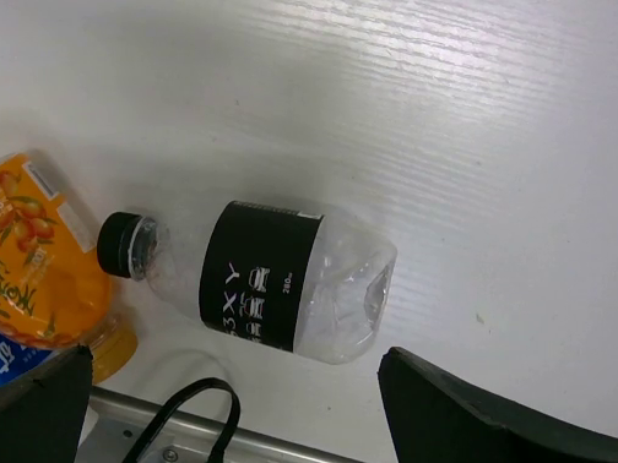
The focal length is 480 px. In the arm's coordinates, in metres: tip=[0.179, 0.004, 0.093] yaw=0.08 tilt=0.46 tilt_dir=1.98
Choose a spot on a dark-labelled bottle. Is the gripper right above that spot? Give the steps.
Dark-labelled bottle: at (265, 282)
Where the gripper would land: (256, 287)
Gap right in the image ~ 0.004 m
Gap up in the image ~ 0.003 m
Image right, in the arm's axes = (cos(yaw), sin(yaw)) = (cos(0.08), sin(0.08)) = (0.997, 0.080)
Image up, in the arm's axes = (-sin(yaw), cos(yaw)) = (-0.080, 0.997)
Move = gap right * image right + gap up * image up = 0.004 * (0.997, 0.080) + 0.003 * (-0.080, 0.997) = (0.004, 0.003) m
Goal = tip + move = (0.179, 0.004) + (0.004, 0.003) = (0.183, 0.007) m
Length of the move = sqrt(0.004**2 + 0.003**2) = 0.005 m
Lined up (within 0.02 m)? 0.005 < 0.02, so yes
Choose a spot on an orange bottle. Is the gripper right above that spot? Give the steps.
Orange bottle: at (19, 263)
Where the gripper would land: (256, 287)
Gap right in the image ~ -0.109 m
Gap up in the image ~ 0.002 m
Image right, in the arm's axes = (cos(yaw), sin(yaw)) = (cos(0.08), sin(0.08)) = (0.997, 0.080)
Image up, in the arm's axes = (-sin(yaw), cos(yaw)) = (-0.080, 0.997)
Move = gap right * image right + gap up * image up = -0.109 * (0.997, 0.080) + 0.002 * (-0.080, 0.997) = (-0.109, -0.007) m
Goal = tip + move = (0.179, 0.004) + (-0.109, -0.007) = (0.070, -0.003) m
Length of the move = sqrt((-0.109)**2 + (-0.007)**2) = 0.109 m
Lined up (within 0.02 m)? 0.109 >= 0.02, so no
